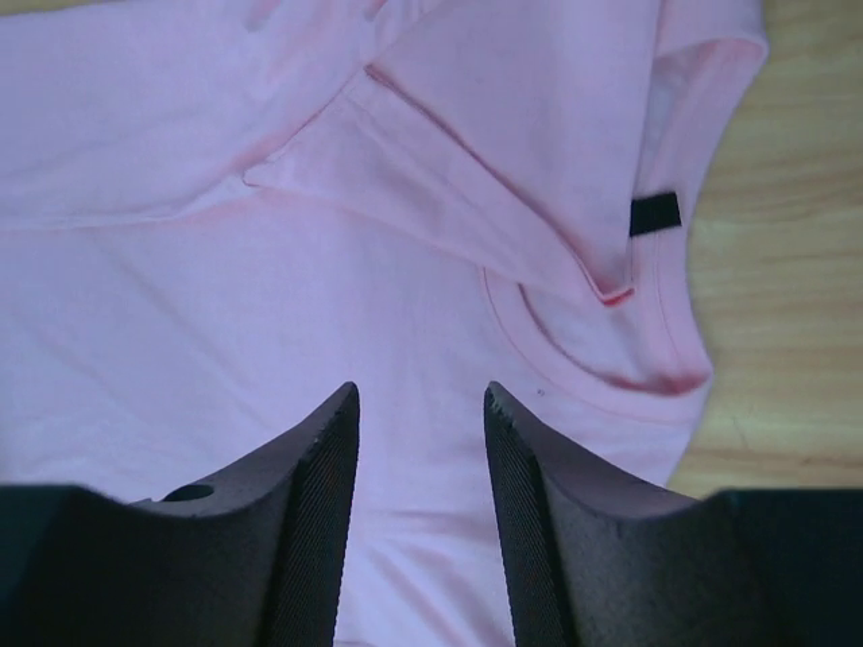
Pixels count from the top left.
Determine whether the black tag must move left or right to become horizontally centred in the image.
Left.
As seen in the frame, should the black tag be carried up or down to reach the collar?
Down.
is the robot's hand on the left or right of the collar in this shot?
Left.
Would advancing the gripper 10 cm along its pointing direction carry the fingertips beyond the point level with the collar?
Yes.
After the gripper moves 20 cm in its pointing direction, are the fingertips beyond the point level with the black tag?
Yes.
